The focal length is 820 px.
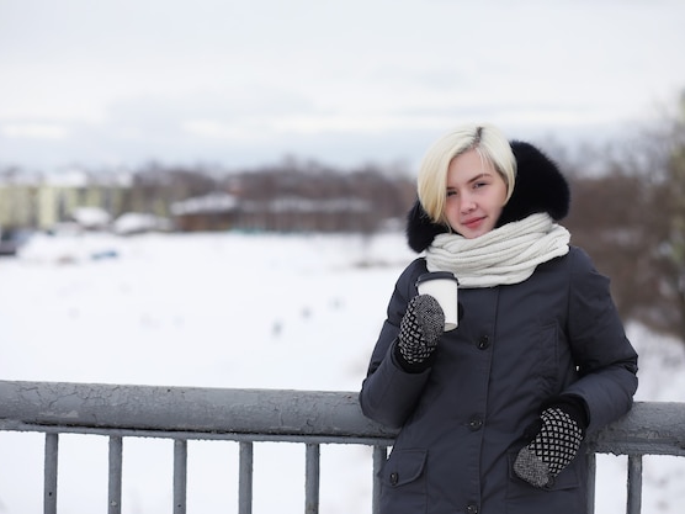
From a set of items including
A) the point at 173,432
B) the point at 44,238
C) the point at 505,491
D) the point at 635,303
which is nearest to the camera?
the point at 505,491

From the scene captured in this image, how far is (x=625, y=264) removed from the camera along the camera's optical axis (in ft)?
76.0

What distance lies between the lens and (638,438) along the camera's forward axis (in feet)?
7.75

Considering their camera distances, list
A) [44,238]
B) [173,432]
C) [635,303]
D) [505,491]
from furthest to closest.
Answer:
[44,238] → [635,303] → [173,432] → [505,491]

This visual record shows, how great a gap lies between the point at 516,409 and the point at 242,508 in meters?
0.94

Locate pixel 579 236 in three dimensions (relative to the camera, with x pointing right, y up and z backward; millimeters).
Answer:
(7288, 643, -25075)

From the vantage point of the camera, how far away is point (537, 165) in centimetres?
236

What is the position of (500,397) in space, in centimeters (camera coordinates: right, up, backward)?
(43, -38, -220)

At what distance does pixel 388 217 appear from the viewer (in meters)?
77.4

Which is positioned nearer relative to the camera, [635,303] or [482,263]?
[482,263]

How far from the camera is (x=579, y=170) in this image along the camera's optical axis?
2928 centimetres

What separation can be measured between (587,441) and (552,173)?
78cm

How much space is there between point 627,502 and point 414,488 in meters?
0.67

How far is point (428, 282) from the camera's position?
7.03 ft

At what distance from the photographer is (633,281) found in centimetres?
2272

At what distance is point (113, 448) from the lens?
2.61 metres

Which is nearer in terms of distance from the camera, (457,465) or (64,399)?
(457,465)

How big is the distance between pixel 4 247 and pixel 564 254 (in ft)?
201

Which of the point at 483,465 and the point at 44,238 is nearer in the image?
the point at 483,465

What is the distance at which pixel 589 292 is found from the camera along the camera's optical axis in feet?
7.32

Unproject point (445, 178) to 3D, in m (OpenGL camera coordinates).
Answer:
(0.30, 0.23, -2.36)

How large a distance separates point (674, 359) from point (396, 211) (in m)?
58.7

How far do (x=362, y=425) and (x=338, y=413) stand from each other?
0.08m
